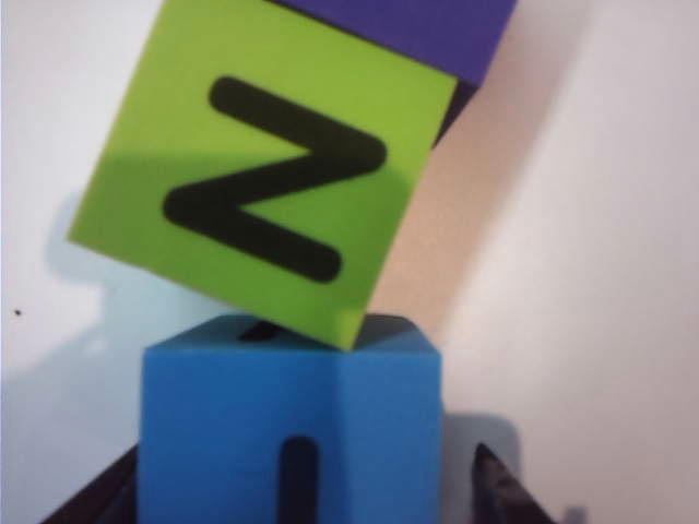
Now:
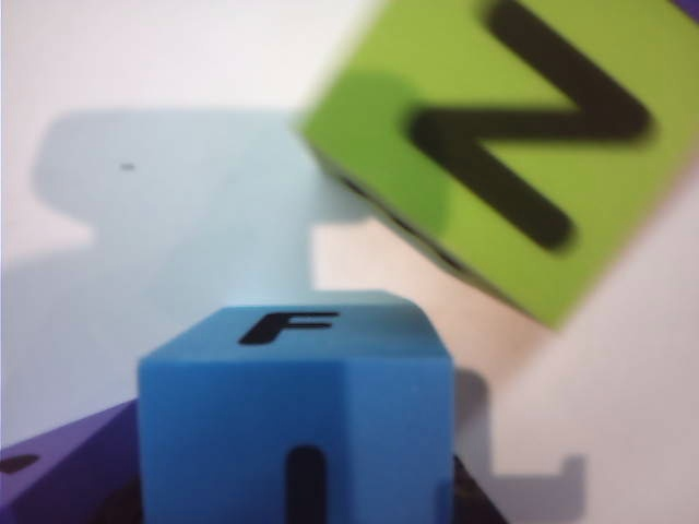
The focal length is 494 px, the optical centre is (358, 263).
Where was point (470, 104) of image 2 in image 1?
[216, 175]
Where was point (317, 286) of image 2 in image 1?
hidden
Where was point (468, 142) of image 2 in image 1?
[225, 208]
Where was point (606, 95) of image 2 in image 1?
[333, 134]
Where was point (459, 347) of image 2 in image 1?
hidden
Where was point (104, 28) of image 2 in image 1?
out of view
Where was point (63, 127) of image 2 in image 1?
out of view
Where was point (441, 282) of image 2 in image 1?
hidden
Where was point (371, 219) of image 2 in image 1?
hidden
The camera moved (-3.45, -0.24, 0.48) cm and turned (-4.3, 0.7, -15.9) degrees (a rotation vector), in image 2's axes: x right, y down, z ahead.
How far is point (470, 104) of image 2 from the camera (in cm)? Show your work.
Same point in image 1: (216, 175)
Lens distortion: small
Without the rotation = (216, 175) rotated by (4.3, -0.7, 15.9) degrees = (242, 99)
Parallax in x = 242 − 470 = -228 px
Pixels from centre = 242 − 358 = -116 px
Depth = (focal length × move right − pixels from centre × move ahead) ÷ parallax = (494 × (-3.45) − (-116) × 0.48) ÷ (-228) = (-1704.3 − (-55.68)) ÷ (-228) = -1648.62 ÷ (-228) = 7.2 cm
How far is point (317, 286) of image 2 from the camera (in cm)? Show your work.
Same point in image 1: hidden, so can't triangulate
Depth by eye ≈ 12.7 cm
